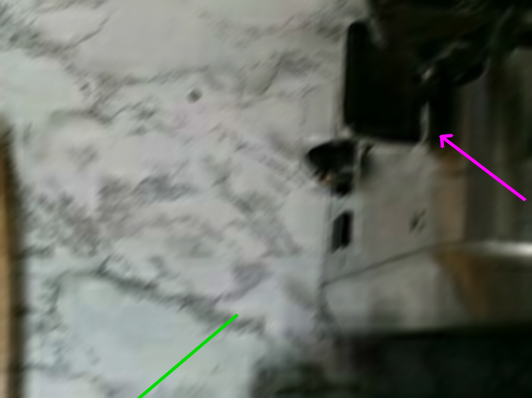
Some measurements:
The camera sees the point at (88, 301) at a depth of 325 mm.
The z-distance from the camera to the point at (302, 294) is 341 mm.
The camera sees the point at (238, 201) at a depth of 347 mm.
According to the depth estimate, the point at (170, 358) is 325 mm from the camera.
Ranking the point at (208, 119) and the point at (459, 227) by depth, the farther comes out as the point at (208, 119).
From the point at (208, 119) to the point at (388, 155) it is 138 mm.
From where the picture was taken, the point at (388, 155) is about 242 mm away.
